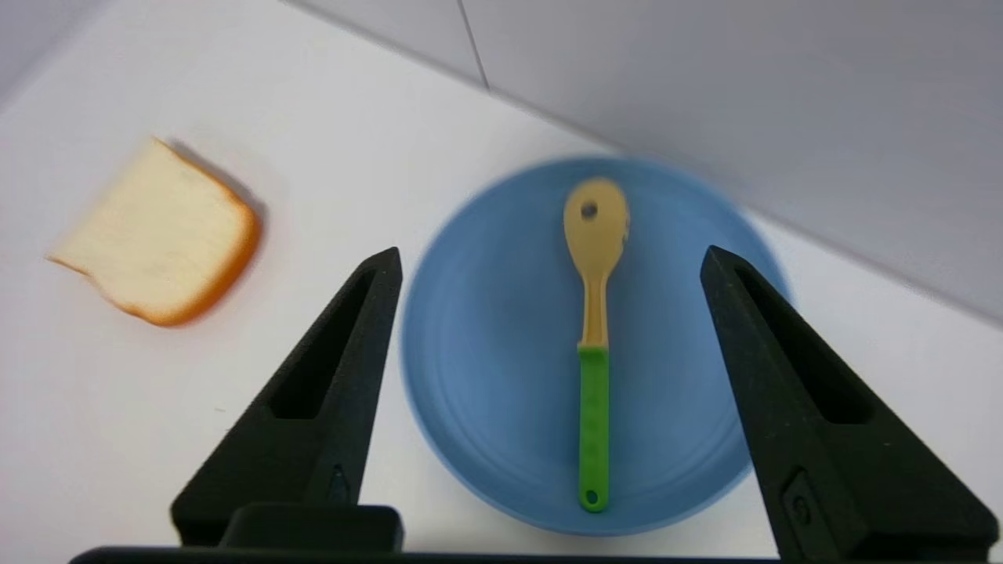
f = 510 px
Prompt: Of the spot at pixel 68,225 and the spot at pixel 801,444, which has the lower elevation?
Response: the spot at pixel 68,225

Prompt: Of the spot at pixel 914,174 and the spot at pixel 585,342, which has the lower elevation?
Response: the spot at pixel 585,342

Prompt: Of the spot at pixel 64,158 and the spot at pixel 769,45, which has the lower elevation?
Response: the spot at pixel 64,158

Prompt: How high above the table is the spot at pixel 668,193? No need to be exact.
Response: 18 mm

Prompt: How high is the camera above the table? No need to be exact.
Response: 291 mm

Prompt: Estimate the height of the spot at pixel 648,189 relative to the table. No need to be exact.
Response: 16 mm

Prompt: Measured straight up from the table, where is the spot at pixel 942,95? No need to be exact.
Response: 130 mm

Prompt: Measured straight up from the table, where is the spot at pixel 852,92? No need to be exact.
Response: 119 mm

